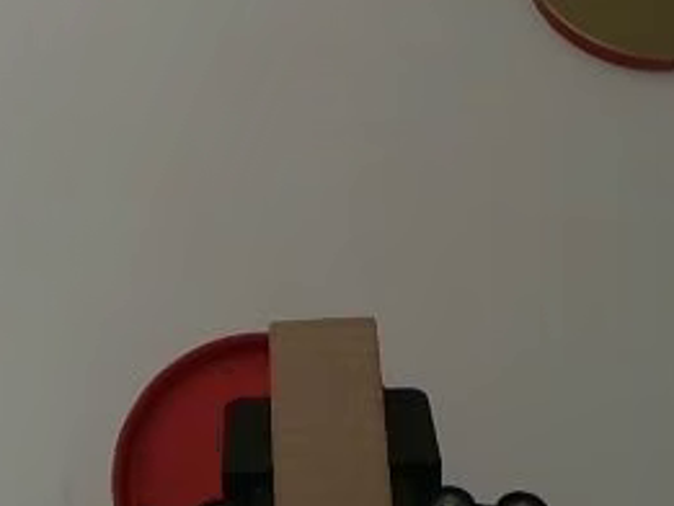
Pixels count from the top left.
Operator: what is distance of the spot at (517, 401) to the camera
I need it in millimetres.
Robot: 264 millimetres, roughly.
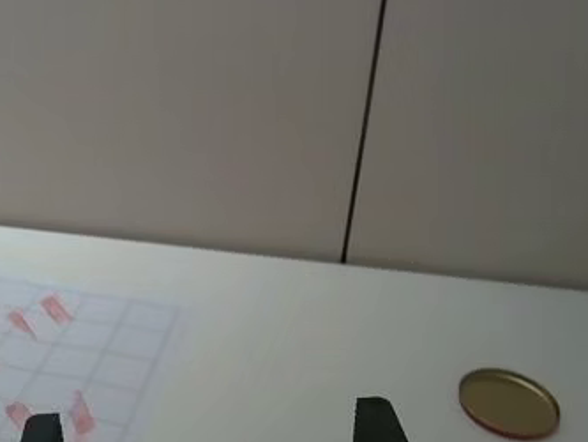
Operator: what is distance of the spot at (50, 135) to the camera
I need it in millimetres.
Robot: 609 millimetres, roughly.
